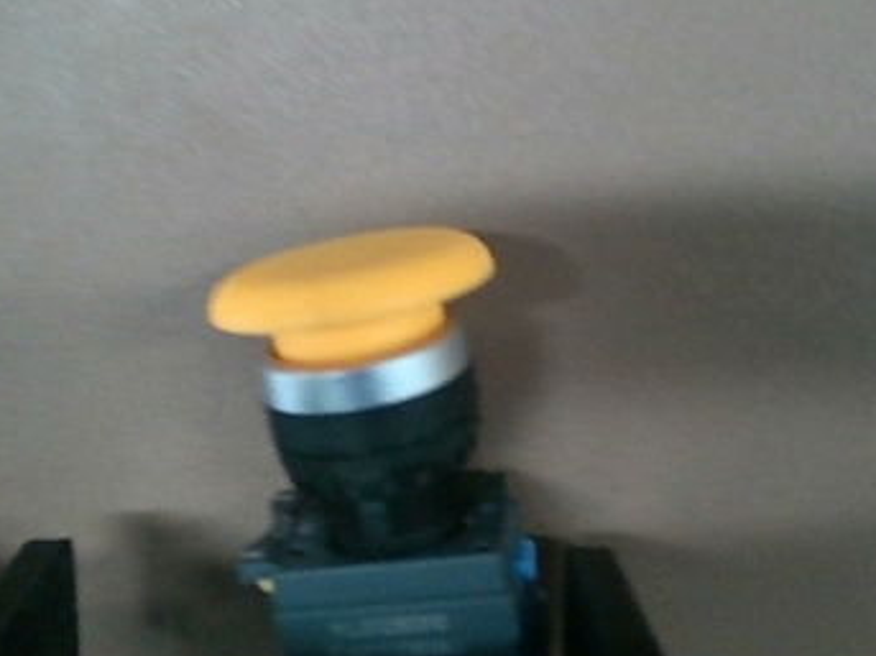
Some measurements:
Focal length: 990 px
- Estimate the left/right move needed to align the gripper with the yellow-capped button seen at (x=353, y=299). Use m. Answer in a sentence.
- The lateral move that lines the hand up with the yellow-capped button seen at (x=353, y=299) is 0.006 metres to the right.
- I'd like to know the vertical offset, gripper frame, from my fingers' line to the yellow-capped button seen at (x=353, y=299). Use m. Answer in a sentence.
- Looking through the wrist camera, the vertical separation between the gripper's forward line and the yellow-capped button seen at (x=353, y=299) is 0.054 metres up.
